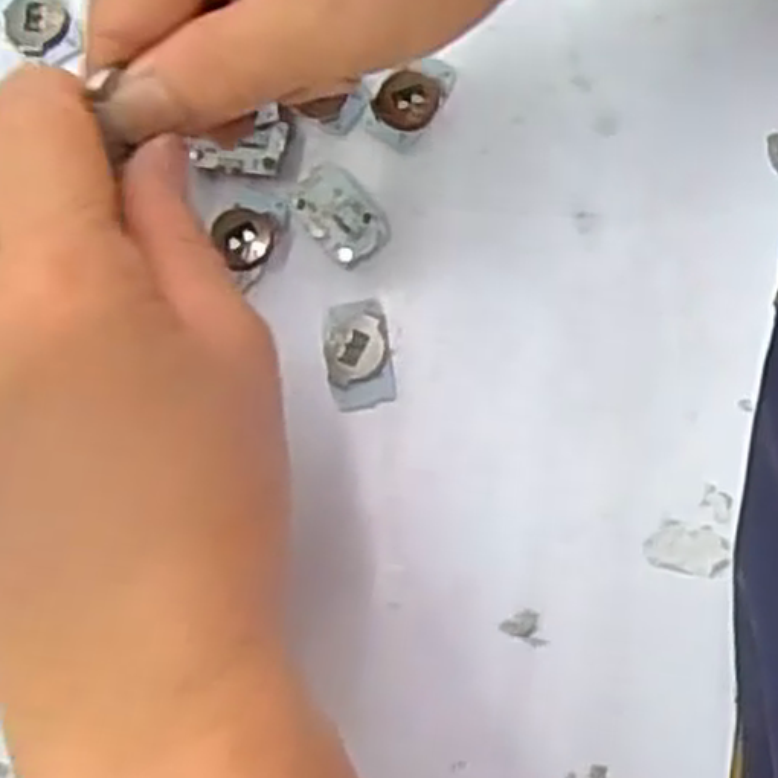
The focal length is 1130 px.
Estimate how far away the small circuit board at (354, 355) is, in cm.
31.7
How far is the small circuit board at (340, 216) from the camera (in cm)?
32.7
